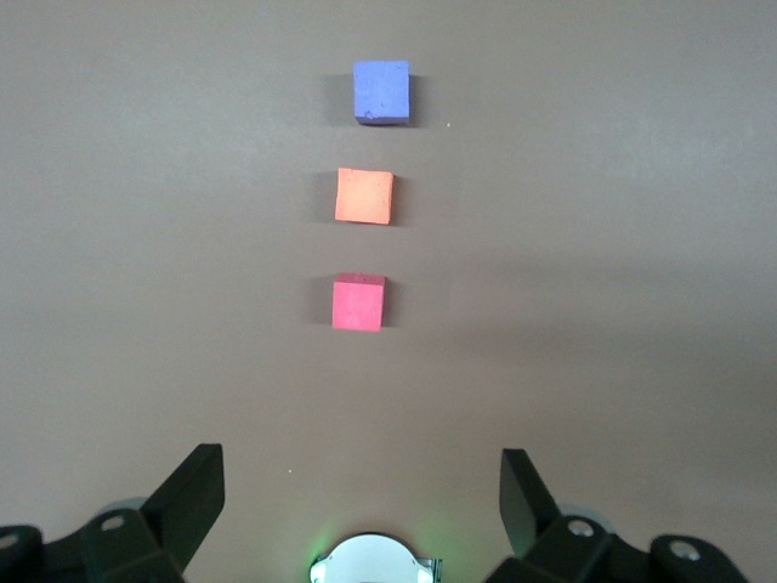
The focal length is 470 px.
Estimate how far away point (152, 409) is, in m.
0.68
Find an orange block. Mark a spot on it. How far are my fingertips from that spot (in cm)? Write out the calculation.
Where the fingertips would meet: pixel (362, 474), depth ≈ 16.4 cm
Orange block: pixel (364, 194), depth ≈ 54.7 cm
Ahead = object depth − fingertip depth = 54.7 − 16.4 = 38.3 cm
Right of the fingertips ≈ -2.2 cm
Down from the fingertips ≈ -18.0 cm
Distance = √(ahead² + right² + down²) = √(38.3² + (-2.2)² + (-18.0)²) = 42.4 cm
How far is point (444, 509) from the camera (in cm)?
70.7
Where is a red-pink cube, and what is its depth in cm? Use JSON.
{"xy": [358, 303], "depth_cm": 57.6}
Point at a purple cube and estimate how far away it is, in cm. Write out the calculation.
Position in the image: (381, 92)
Opposite edges: (353, 92), (409, 92)
Size in pixels = 409 − 353 = 56 px
Real size ≈ 6.2 cm
Depth = focal length × real size / size in pixels = 470 × 6.2 / 56 = 52.0 cm
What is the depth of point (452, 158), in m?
0.59
